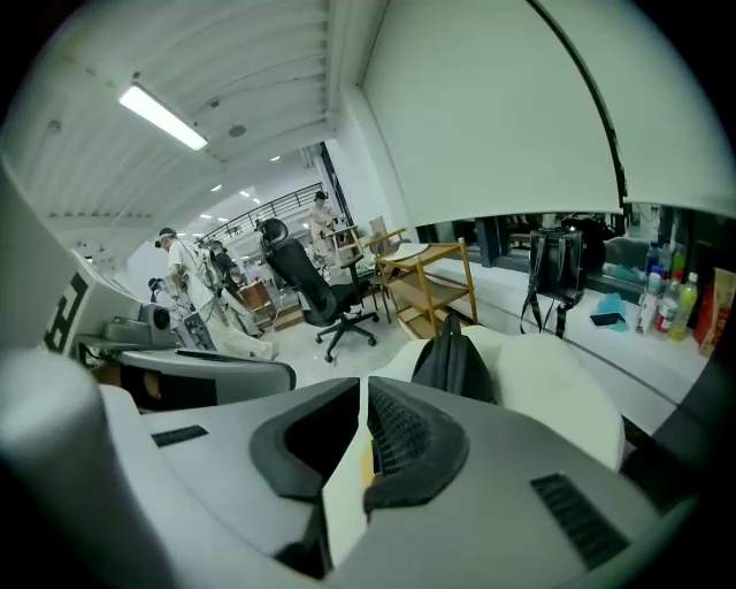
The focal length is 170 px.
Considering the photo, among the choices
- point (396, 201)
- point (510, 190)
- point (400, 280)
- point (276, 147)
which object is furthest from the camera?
point (276, 147)

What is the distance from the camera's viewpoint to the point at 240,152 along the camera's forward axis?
1970mm

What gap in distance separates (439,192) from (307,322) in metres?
1.434

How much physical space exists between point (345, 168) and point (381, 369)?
3043 mm

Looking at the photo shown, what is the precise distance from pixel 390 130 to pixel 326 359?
2155mm

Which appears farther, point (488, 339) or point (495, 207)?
point (495, 207)

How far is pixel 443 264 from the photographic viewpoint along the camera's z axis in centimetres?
144.1

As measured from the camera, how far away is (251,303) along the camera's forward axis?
2.404 meters

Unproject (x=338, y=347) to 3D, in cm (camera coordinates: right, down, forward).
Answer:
(-23.8, 51.6, 151.0)

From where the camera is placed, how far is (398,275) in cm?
146.1

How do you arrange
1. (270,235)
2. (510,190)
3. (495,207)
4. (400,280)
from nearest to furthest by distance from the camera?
(510,190)
(495,207)
(270,235)
(400,280)

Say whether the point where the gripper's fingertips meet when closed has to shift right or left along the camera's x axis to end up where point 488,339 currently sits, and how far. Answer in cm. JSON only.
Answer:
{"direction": "right", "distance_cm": 40.5}

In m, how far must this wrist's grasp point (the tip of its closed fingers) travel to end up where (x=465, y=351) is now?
0.400

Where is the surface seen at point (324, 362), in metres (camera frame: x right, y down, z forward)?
(-0.341, 0.613, 1.392)

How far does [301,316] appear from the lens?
7.506 feet

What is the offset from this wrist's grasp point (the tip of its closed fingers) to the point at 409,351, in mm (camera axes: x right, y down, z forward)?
(195, 203, 590)

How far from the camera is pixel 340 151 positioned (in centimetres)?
235.1

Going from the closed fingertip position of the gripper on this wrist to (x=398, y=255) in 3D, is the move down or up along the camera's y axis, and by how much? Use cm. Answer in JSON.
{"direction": "up", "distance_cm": 25.3}

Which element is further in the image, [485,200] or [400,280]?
[400,280]

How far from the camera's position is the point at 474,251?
134.7 cm

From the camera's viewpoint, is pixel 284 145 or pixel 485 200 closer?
pixel 485 200

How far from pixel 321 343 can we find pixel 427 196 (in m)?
1.672

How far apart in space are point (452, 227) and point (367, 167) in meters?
1.184

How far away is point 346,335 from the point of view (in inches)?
64.81

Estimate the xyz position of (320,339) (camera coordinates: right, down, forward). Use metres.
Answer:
(-0.444, 0.488, 1.656)

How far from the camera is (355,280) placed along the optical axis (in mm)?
1303

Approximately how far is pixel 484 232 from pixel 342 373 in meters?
1.391
